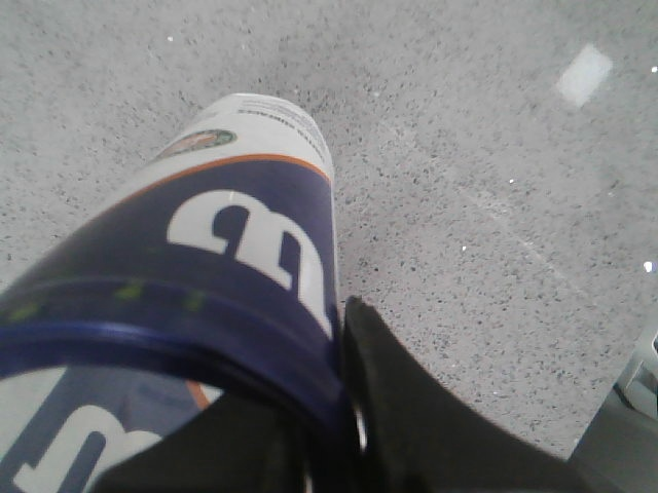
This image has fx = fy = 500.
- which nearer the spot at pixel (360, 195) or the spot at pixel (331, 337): The spot at pixel (331, 337)
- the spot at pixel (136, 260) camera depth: 3.5 inches
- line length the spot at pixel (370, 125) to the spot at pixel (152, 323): 10.3 inches
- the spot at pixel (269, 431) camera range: 2.8 inches
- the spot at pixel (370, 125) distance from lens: 12.7 inches
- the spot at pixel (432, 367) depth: 11.8 inches
